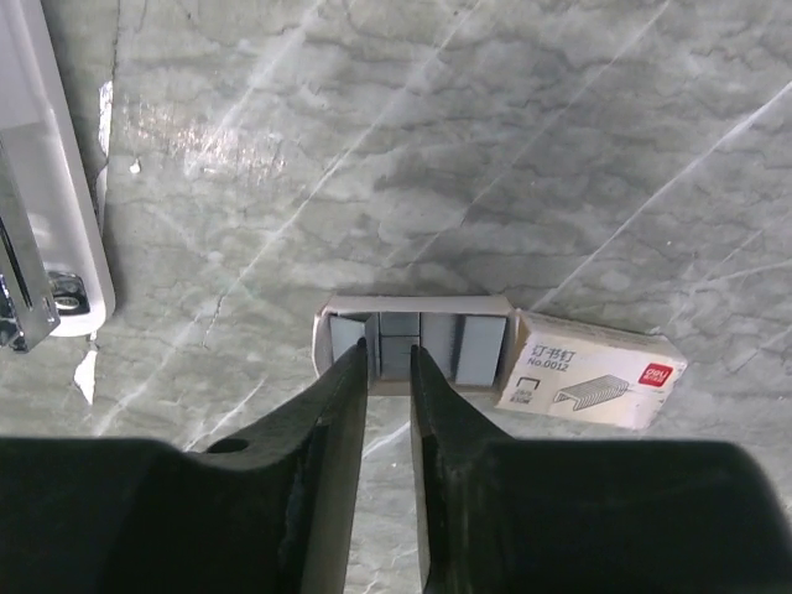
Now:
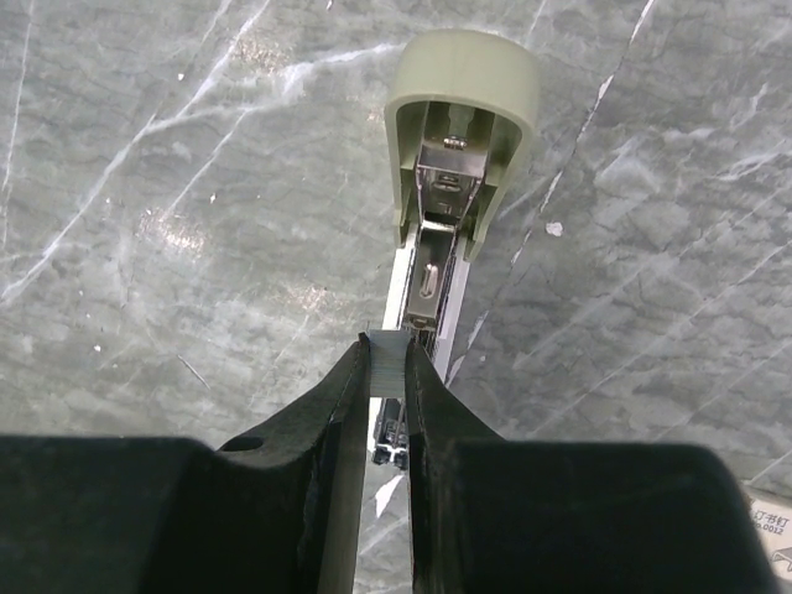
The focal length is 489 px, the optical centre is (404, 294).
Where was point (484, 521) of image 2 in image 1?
on the gripper
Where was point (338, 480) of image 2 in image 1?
on the gripper
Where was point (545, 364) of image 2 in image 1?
[231, 163]
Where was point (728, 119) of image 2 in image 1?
out of view
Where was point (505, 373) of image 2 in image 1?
[177, 185]
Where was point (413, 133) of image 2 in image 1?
moved
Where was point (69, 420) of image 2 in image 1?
out of view
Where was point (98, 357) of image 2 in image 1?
out of view
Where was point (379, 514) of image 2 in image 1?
[91, 399]
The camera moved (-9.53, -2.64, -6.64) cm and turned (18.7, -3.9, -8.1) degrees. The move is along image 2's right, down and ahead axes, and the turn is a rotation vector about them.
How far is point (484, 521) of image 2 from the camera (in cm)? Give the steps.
Match in image 1: it moves with the camera, so can't triangulate
Estimated depth ≈ 3.0 cm
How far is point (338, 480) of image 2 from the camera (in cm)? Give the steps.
Match in image 1: it moves with the camera, so can't triangulate
Estimated depth ≈ 8.1 cm
